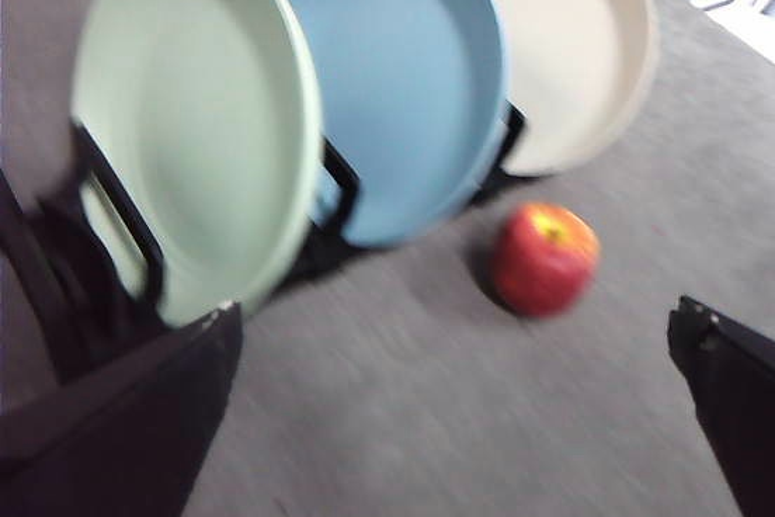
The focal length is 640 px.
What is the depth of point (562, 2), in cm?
54.4
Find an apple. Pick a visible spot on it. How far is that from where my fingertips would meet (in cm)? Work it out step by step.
Where the fingertips would meet: pixel (459, 321), depth ≈ 13.3 cm
Apple: pixel (548, 250), depth ≈ 41.9 cm
Ahead = object depth - fingertip depth = 41.9 - 13.3 = 28.6 cm
Right of the fingertips ≈ 5.8 cm
Down from the fingertips ≈ 1.2 cm
Total distance = sqrt(ahead^2 + right^2 + down^2) = sqrt(28.6^2 + 5.8^2 + 1.2^2) = 29.2 cm
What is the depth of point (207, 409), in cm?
11.5
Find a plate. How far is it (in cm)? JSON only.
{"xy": [198, 100], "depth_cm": 37.0}
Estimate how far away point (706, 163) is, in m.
0.677
